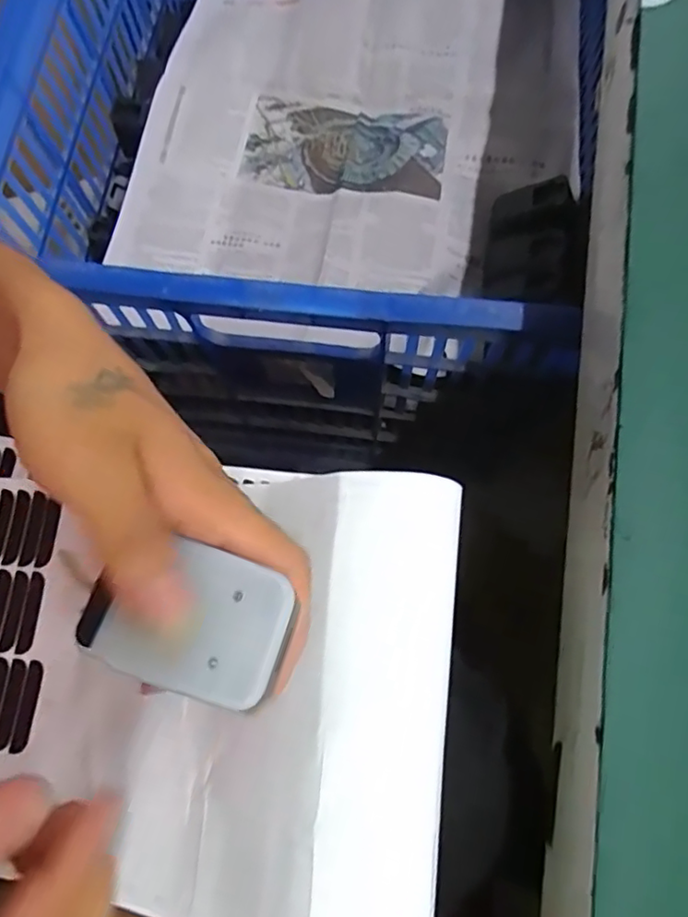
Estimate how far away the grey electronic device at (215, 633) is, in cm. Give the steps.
Edge pixels: (93, 587), (286, 651)
Physical size: about 6.3 cm
Apparent size = sqrt((286 - 93)^2 + (651 - 587)^2) = 203 px
Focal length: about 580 px
Distance from the camera = focal length * physical size / apparent size = 580 * 6.3 / 203 = 18.0 cm
